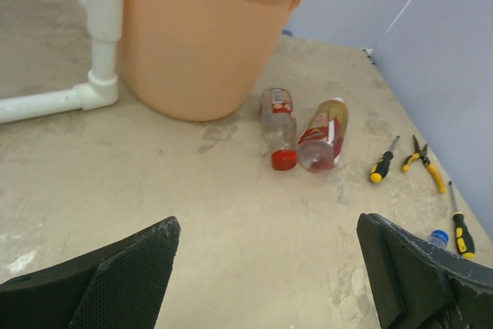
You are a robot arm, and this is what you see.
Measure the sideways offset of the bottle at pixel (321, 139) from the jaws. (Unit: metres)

Right by 0.058 m

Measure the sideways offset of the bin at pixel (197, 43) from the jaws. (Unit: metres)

Left by 0.098 m

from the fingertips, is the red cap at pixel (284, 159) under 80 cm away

Yep

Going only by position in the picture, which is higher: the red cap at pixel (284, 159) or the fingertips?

The red cap at pixel (284, 159)

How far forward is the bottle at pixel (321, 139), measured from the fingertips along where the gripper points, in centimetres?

27.2 cm

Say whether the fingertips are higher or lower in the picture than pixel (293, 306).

Higher

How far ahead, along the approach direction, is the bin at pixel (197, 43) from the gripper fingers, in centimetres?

26.0 cm

